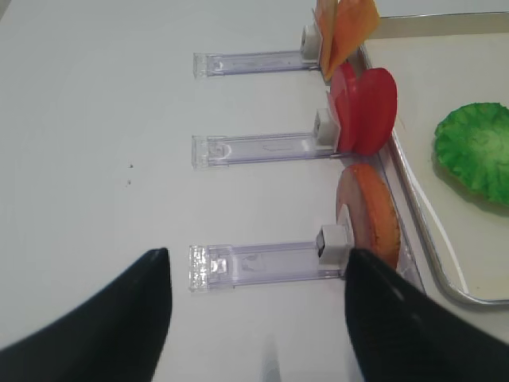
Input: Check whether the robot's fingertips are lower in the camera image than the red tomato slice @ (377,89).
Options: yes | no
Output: yes
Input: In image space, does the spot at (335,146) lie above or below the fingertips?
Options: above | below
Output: above
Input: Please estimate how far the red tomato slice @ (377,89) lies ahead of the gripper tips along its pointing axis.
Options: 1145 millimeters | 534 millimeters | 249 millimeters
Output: 249 millimeters
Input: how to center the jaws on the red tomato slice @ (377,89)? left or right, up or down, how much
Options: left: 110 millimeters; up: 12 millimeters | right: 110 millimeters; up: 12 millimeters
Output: right: 110 millimeters; up: 12 millimeters
